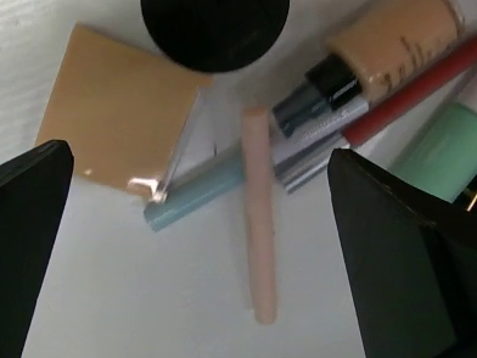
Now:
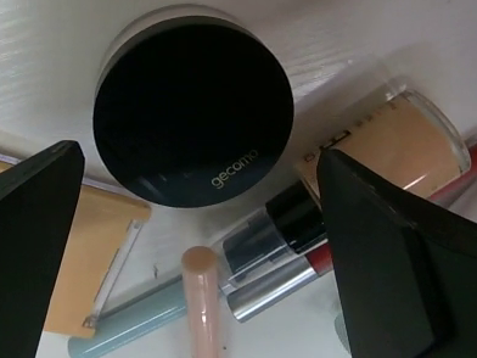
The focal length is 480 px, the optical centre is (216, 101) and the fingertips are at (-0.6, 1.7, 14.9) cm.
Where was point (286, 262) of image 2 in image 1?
[327, 129]
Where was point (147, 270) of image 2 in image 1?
[209, 145]
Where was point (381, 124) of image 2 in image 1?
[397, 8]
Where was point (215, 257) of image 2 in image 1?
[267, 115]
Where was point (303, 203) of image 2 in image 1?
[340, 68]
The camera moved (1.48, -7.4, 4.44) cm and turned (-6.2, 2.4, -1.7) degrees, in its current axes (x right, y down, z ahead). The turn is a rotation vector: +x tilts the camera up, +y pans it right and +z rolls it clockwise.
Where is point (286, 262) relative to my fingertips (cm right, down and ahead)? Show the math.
Match in image 1: (327, 129)
Lens distortion: small
With the camera's turn undone = (327, 129) rotated by (6.2, -2.4, 1.7) degrees = (306, 80)
Parallax in y = 80 - 262 = -182 px
Pixels from centre = 80 - 101 = -21 px
Depth = (focal length * move down - pixels from centre * move ahead) / parallax = (480 * (-7.4) - (-21) * 4.44) / (-182) = (-3552 - (-93.24)) / (-182) = -3458.76 / (-182) = 19.0 cm
Right of the camera = (x - centre x) * depth / focal length = (286 - 216) * 19.0 / 480 = 2.8 cm
Down from the camera = (y - centre y) * depth / focal length = (262 - 101) * 19.0 / 480 = 6.4 cm
Offset = (right, down, depth) - fingertips = (2.8, 6.4, 19.0) - (-0.6, 1.7, 14.9) = (3.4, 4.7, 4.1) cm
Would closing now pinch that exact spot? no
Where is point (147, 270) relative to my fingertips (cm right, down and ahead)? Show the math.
Match in image 1: (209, 145)
Lens distortion: small
With the camera's turn undone = (209, 145) rotated by (6.2, -2.4, 1.7) degrees = (188, 92)
Parallax in y = 92 - 270 = -178 px
Pixels from centre = 92 - 101 = -9 px
Depth = (focal length * move down - pixels from centre * move ahead) / parallax = (480 * (-7.4) - (-9) * 4.44) / (-178) = (-3552 - (-39.96)) / (-178) = -3512.04 / (-178) = 19.7 cm
Right of the camera = (x - centre x) * depth / focal length = (147 - 216) * 19.7 / 480 = -2.8 cm
Down from the camera = (y - centre y) * depth / focal length = (270 - 101) * 19.7 / 480 = 6.9 cm
Offset = (right, down, depth) - fingertips = (-2.8, 6.9, 19.7) - (-0.6, 1.7, 14.9) = (-2.2, 5.2, 4.8) cm
Would closing now pinch that exact spot? no
